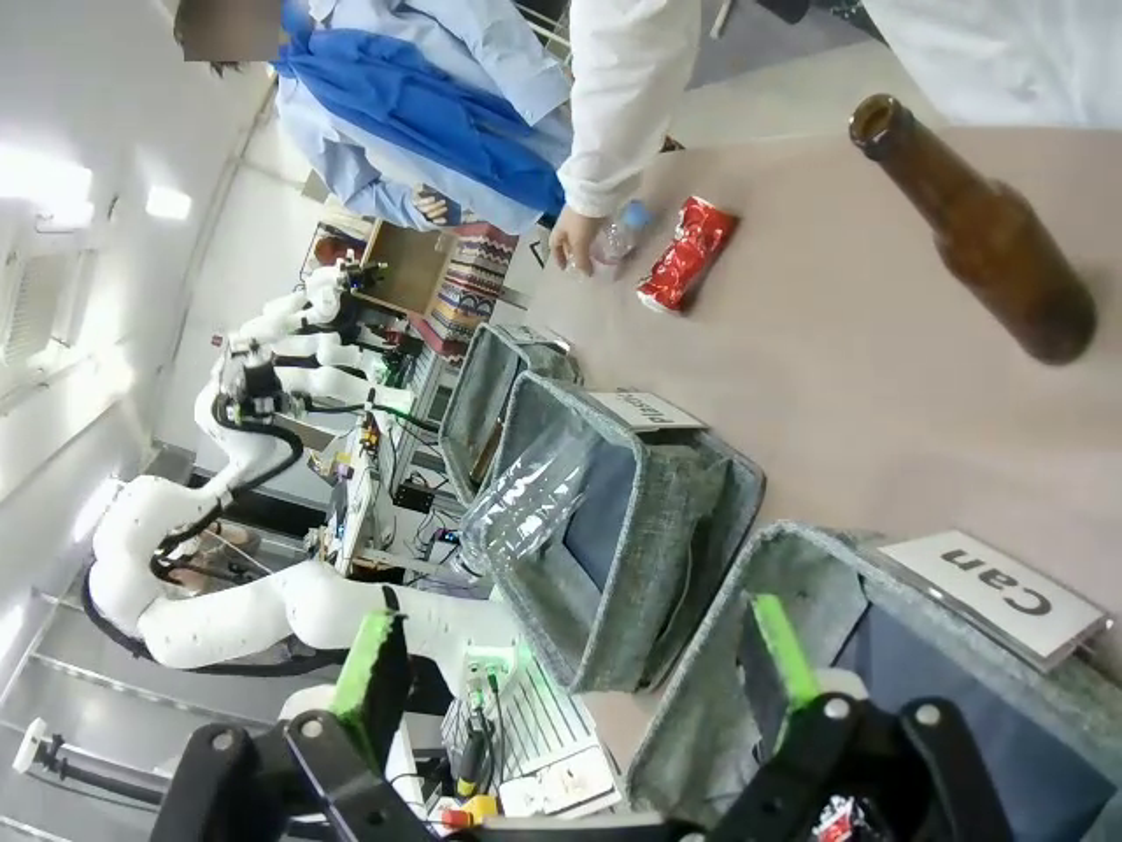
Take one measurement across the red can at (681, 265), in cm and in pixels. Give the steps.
Real span ≈ 11.8 cm
Endpoints: (658, 310), (714, 206)
Apparent span = √((714 - 658)² + (310 - 206)²) = 118 px
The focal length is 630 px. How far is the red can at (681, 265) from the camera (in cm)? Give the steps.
Depth = focal length × real span / apparent span = 630 × 11.8 / 118 = 63.0 cm
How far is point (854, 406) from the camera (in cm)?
40.8
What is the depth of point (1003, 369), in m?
0.306
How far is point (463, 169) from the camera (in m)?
1.073
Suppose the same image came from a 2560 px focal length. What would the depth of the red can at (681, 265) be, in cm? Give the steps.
Depth = focal length × real span / apparent span = 2560 × 11.8 / 118 = 256.0 cm
